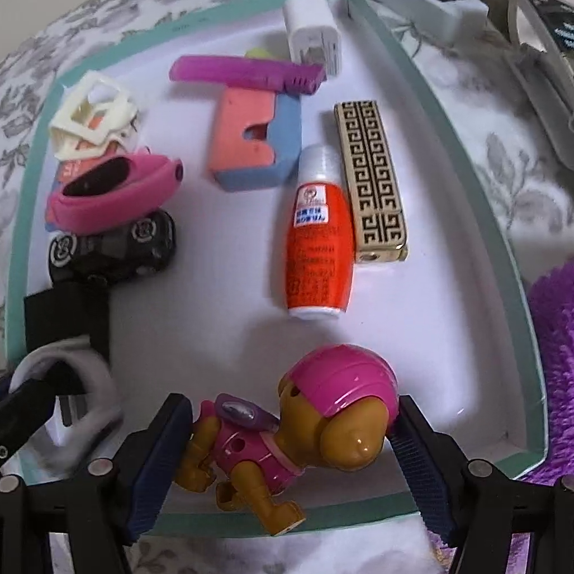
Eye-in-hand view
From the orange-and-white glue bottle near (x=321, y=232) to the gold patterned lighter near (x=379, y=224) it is 2.3 cm.
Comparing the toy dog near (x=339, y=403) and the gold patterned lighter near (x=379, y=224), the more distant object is the gold patterned lighter.
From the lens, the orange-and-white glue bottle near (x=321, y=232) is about 12.1 cm away.
